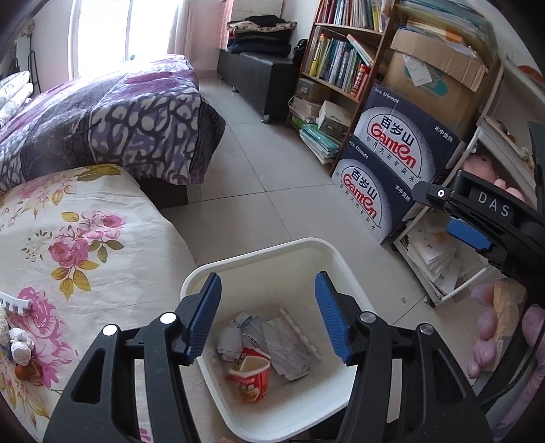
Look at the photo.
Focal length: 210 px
the point at (304, 178) vs the point at (402, 267) nearer:
the point at (402, 267)
farther-by the point at (400, 137) vs the point at (140, 139):
0.147 m
depth reading for the point at (380, 191):
0.651 m
the point at (266, 89) camera distance:
0.977 m
the point at (320, 151) z-depth:
0.853 m
range the point at (266, 89) to the point at (402, 267):
1.088 m
the point at (304, 178) distance from the point at (140, 139):
0.653 m
